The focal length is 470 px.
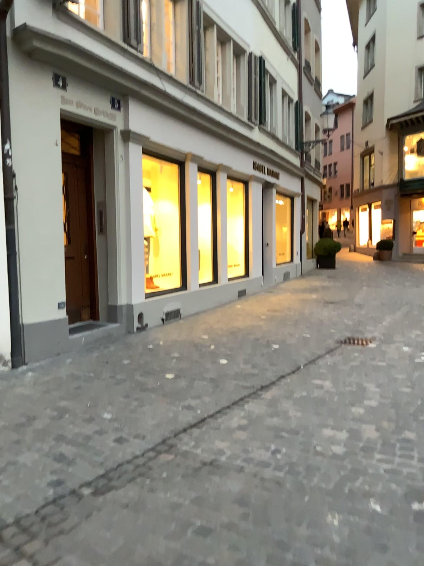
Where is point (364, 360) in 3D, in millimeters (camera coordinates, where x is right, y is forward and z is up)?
(1605, 4883, -874)

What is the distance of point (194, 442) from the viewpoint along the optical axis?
10.0 feet

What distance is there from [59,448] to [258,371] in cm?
221

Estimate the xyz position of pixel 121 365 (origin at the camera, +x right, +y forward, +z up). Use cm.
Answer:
(-93, 483, -91)

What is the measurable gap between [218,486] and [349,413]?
1376mm

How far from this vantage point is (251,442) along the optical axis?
9.91 ft

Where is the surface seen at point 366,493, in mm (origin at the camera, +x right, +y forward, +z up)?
(790, 2369, -1098)

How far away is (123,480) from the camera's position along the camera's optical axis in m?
2.61

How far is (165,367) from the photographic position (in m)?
4.78

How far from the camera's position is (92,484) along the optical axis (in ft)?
8.41

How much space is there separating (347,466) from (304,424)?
25.2 inches

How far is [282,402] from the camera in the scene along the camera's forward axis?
3.74 meters

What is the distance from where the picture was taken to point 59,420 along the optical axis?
135 inches

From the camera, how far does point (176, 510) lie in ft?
7.46

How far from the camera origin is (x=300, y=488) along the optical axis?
7.97ft

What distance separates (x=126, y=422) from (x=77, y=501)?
3.31 ft
